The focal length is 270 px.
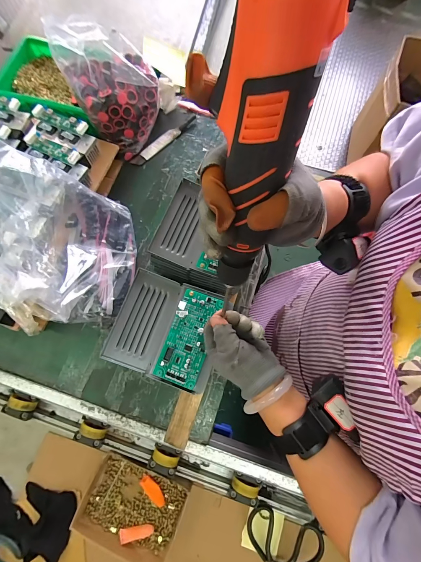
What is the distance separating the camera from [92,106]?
20.10 inches

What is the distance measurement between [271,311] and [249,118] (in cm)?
51.6

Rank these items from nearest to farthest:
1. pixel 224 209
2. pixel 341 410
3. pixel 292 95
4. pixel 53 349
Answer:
pixel 292 95 → pixel 224 209 → pixel 341 410 → pixel 53 349

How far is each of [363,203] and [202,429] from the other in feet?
1.354

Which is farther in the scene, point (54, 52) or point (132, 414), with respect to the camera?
point (54, 52)

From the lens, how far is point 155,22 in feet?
2.910

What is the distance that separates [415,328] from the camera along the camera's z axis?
209 millimetres

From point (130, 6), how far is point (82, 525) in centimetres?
139.4

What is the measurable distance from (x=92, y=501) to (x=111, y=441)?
10.8cm

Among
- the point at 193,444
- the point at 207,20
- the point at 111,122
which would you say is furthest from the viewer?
the point at 207,20

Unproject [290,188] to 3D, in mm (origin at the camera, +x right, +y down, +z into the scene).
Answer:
(49, -56, 166)

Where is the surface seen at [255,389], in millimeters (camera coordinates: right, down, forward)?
(50, 123, 292)

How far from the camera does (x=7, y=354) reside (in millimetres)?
495

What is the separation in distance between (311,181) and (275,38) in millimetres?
80

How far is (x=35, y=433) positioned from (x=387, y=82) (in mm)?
1725

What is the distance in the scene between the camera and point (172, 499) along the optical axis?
470 mm

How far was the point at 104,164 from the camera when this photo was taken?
0.549m

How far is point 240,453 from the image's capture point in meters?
0.461

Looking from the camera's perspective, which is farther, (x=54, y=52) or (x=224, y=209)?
(x=54, y=52)

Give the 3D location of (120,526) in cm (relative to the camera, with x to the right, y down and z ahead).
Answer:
(-16.2, 44.1, 45.6)

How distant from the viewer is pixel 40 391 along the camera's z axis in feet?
1.547

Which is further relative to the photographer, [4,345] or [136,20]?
[136,20]

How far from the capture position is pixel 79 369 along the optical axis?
48.2cm
